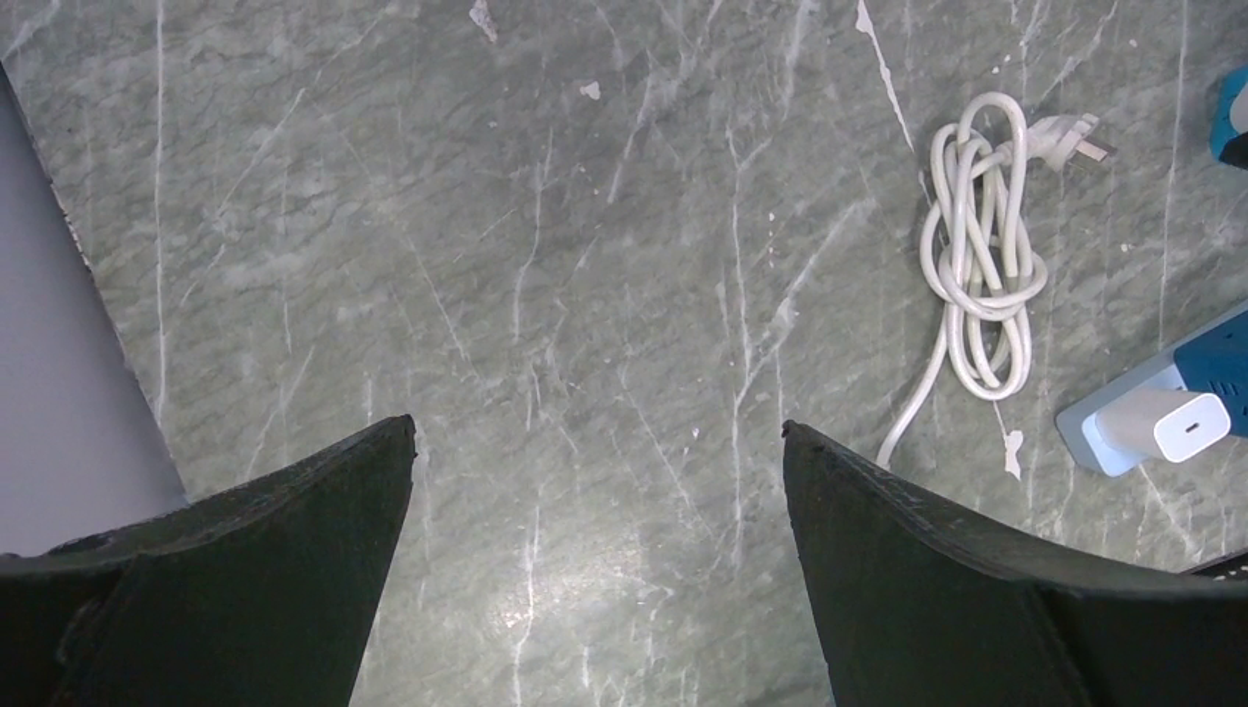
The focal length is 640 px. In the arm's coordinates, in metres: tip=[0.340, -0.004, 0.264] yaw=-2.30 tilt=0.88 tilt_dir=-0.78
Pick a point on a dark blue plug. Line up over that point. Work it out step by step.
Dark blue plug: pixel (1210, 360)
Going straight down, the gripper lands at: (593, 382)
Offset right in the image ≈ 0.362 m
Offset up in the image ≈ 0.016 m
Image right, in the arm's axes = (cos(yaw), sin(yaw)) = (cos(-2.30), sin(-2.30)) = (-0.666, -0.746)
Image up, in the arm's axes = (-sin(yaw), cos(yaw)) = (0.746, -0.666)
Move = offset right × image right + offset up × image up = 0.362 × (-0.666, -0.746) + 0.016 × (0.746, -0.666) = (-0.229, -0.281) m
Goal = tip + move = (0.340, -0.004) + (-0.229, -0.281) = (0.111, -0.285) m
Length of the move = √((-0.229)² + (-0.281)²) = 0.362 m
Lined up already (within 0.02 m)? 0.362 ≥ 0.02, so no
